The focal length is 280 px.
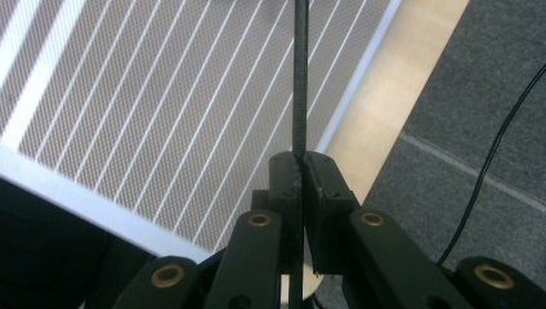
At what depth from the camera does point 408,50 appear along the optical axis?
17.2cm

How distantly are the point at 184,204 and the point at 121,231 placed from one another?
0.040 metres

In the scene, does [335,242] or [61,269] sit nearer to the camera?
[335,242]

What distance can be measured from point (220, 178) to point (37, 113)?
0.367ft

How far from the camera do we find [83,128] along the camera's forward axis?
16.0 cm

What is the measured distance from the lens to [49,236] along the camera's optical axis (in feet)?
1.040

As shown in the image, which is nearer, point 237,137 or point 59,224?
point 237,137

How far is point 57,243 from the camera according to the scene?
32.2cm

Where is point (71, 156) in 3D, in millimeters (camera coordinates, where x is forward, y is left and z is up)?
(161, 117, -1)

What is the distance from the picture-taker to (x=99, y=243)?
0.357 metres

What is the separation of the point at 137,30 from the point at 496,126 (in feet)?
3.189

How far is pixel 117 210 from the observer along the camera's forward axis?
6.38 inches

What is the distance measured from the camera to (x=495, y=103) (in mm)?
801

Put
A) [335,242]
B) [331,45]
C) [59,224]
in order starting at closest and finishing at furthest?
[335,242], [331,45], [59,224]

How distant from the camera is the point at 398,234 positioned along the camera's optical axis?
6.4cm

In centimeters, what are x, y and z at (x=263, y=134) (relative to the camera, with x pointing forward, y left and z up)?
(16.0, 0.5, 1.1)

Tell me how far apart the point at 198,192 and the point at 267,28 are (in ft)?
0.330

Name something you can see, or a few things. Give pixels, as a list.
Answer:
- single black chopstick (300, 71)
